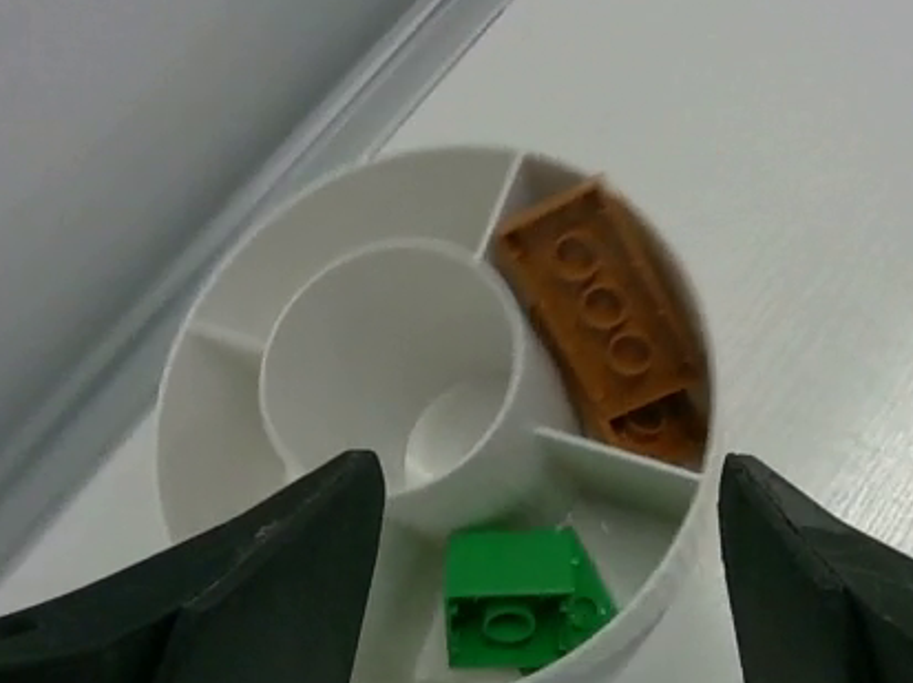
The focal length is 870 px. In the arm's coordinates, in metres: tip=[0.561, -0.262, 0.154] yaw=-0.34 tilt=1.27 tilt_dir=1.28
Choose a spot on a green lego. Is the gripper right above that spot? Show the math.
Green lego: pixel (527, 597)
Where the gripper would land: (612, 559)
Error right in the image ≈ -0.018 m
Error up in the image ≈ -0.012 m
Image right, in the arm's axes = (cos(yaw), sin(yaw)) = (cos(-0.34), sin(-0.34)) = (0.943, -0.333)
Image up, in the arm's axes = (-sin(yaw), cos(yaw)) = (0.333, 0.943)
Move = error right × image right + error up × image up = -0.018 × (0.943, -0.333) + (-0.012) × (0.333, 0.943) = (-0.021, -0.005) m
Goal = tip + move = (0.561, -0.262) + (-0.021, -0.005) = (0.540, -0.267) m
Length of the move = √((-0.021)² + (-0.005)²) = 0.022 m
Lined up (within 0.02 m)? 0.022 ≥ 0.02, so no
